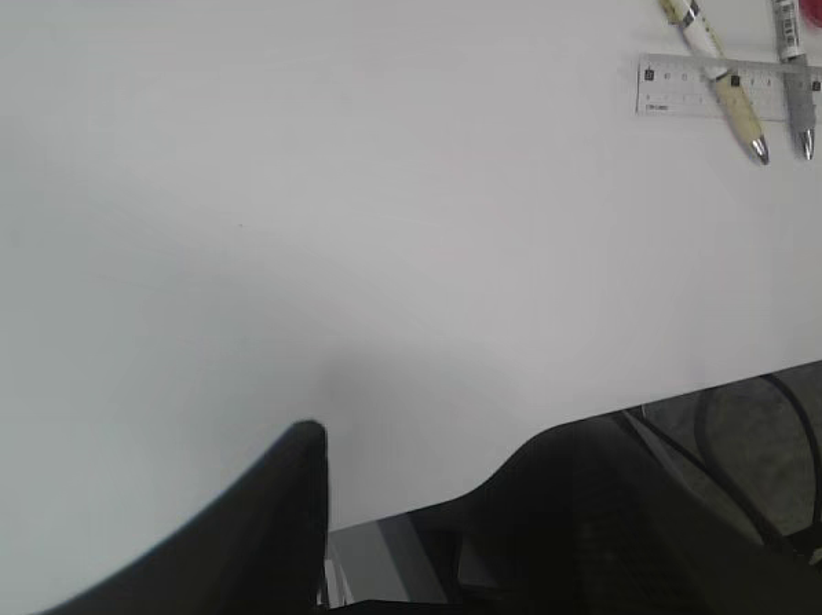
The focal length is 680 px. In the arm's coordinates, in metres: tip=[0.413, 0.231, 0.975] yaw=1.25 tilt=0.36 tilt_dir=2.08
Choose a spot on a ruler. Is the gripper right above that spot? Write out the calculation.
Ruler: pixel (671, 90)
Where the gripper would land: (337, 313)
Error right in the image ≈ 0.176 m
Error up in the image ≈ 0.114 m
Image right, in the arm's axes = (cos(yaw), sin(yaw)) = (cos(1.25), sin(1.25)) = (0.315, 0.949)
Image up, in the arm's axes = (-sin(yaw), cos(yaw)) = (-0.949, 0.315)
Move = error right · image right + error up · image up = 0.176 · (0.315, 0.949) + 0.114 · (-0.949, 0.315) = (-0.053, 0.203) m
New position = tip + move = (0.413, 0.231) + (-0.053, 0.203) = (0.360, 0.434) m
Distance to move = √((-0.053)² + 0.203²) = 0.210 m
Lined up (within 0.02 m)? 0.210 ≥ 0.02, so no
